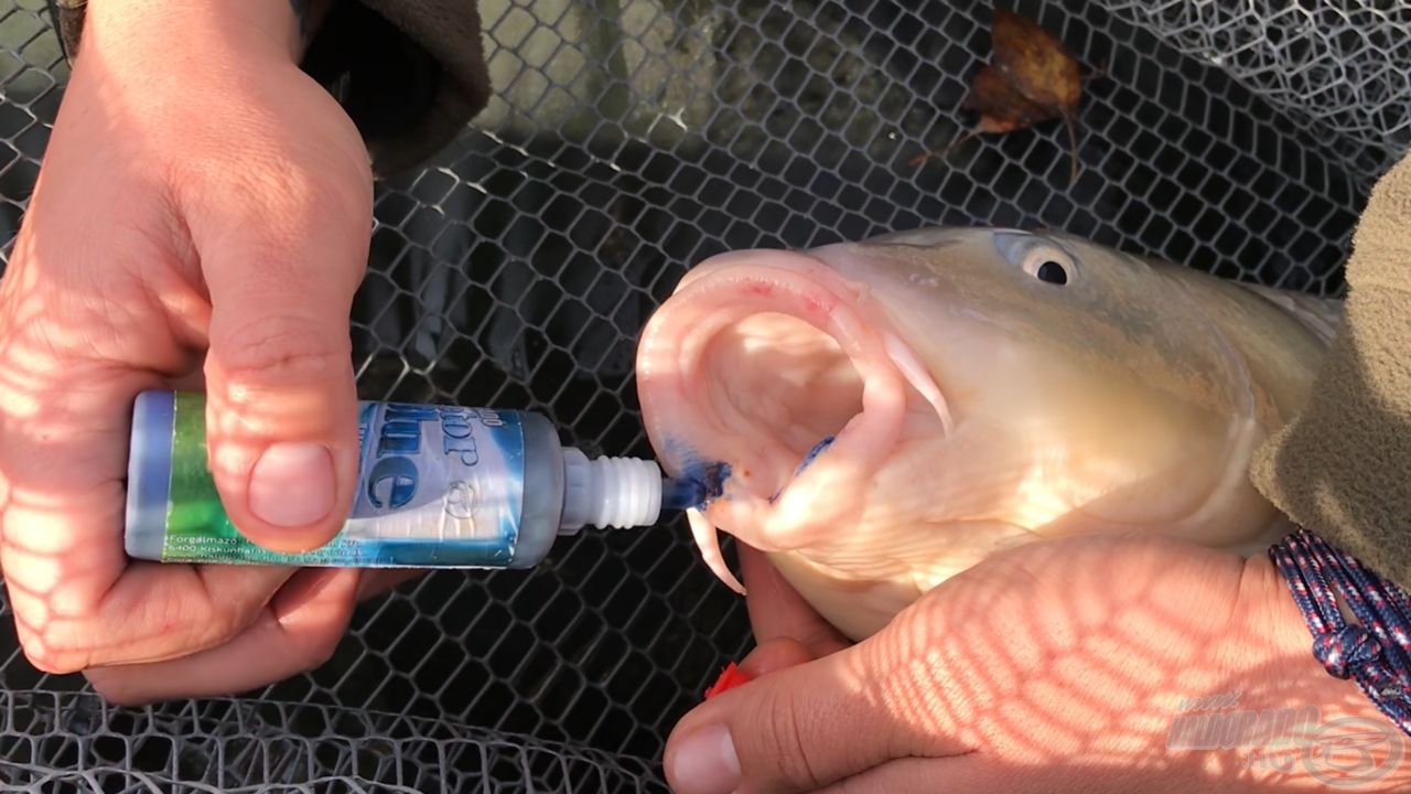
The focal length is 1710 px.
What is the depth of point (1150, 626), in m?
0.273
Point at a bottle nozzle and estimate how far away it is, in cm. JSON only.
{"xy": [610, 492], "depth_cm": 28.0}
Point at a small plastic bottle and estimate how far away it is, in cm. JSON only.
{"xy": [399, 489], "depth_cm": 26.7}
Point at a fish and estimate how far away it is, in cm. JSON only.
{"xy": [963, 401], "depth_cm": 28.0}
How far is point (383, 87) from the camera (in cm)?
37.2
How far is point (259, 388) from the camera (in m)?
0.245
